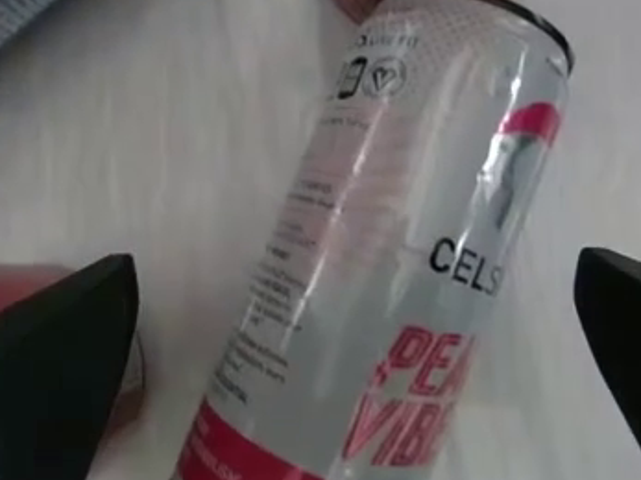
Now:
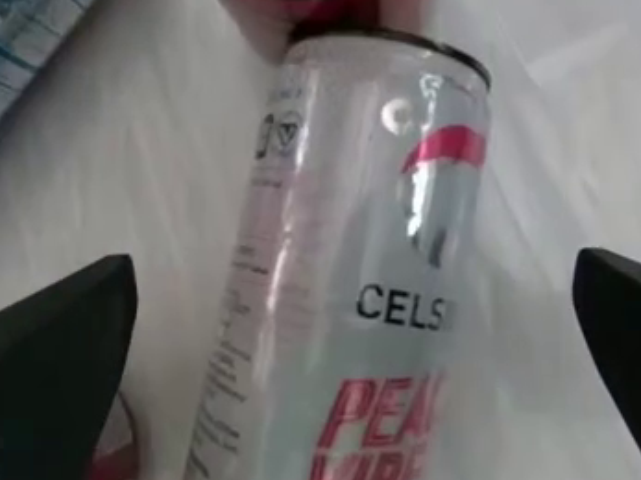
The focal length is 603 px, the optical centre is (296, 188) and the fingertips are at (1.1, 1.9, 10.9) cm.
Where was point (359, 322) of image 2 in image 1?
[429, 273]
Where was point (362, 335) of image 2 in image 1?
[430, 286]
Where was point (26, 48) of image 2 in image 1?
out of view
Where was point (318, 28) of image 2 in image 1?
out of view
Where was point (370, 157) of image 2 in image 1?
[460, 117]
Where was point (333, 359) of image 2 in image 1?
[399, 304]
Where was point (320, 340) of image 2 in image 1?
[385, 284]
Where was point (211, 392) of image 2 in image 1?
[255, 319]
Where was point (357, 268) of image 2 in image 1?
[433, 221]
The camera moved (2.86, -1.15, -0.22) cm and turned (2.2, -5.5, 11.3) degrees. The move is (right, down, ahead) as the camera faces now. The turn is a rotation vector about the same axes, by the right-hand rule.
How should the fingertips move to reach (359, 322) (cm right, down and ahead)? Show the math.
In image 1: (429, 273)
Lens distortion: small
Without the rotation = (429, 273) rotated by (-2.2, 5.5, -11.3) degrees = (509, 265)
Shift in x = 509 - 359 = 150 px
Pixels from centre = 509 - 296 = 213 px
Depth = (focal length * move right - pixels from centre * move ahead) / shift = (603 * 2.86 - 213 * (-0.22)) / 150 = (1724.58 - (-46.86)) / 150 = 1771.44 / 150 = 11.8 cm
Right of the camera = (x - centre x) * depth / focal length = (359 - 296) * 11.8 / 603 = 1.2 cm
Down from the camera = (y - centre y) * depth / focal length = (322 - 188) * 11.8 / 603 = 2.6 cm
Offset = (right, down, depth) - fingertips = (1.2, 2.6, 11.8) - (1.1, 1.9, 10.9) = (0.1, 0.7, 0.9) cm
Would the fingertips close on that exact spot? maybe
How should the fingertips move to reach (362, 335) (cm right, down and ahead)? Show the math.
In image 1: (430, 286)
Lens distortion: small
Without the rotation = (430, 286) rotated by (-2.2, 5.5, -11.3) degrees = (513, 278)
Shift in x = 513 - 362 = 151 px
Pixels from centre = 513 - 296 = 217 px
Depth = (focal length * move right - pixels from centre * move ahead) / shift = (603 * 2.86 - 217 * (-0.22)) / 151 = (1724.58 - (-47.74)) / 151 = 1772.32 / 151 = 11.7 cm
Right of the camera = (x - centre x) * depth / focal length = (362 - 296) * 11.7 / 603 = 1.3 cm
Down from the camera = (y - centre y) * depth / focal length = (335 - 188) * 11.7 / 603 = 2.9 cm
Offset = (right, down, depth) - fingertips = (1.3, 2.9, 11.7) - (1.1, 1.9, 10.9) = (0.2, 1.0, 0.8) cm
Would the fingertips close on that exact spot? maybe
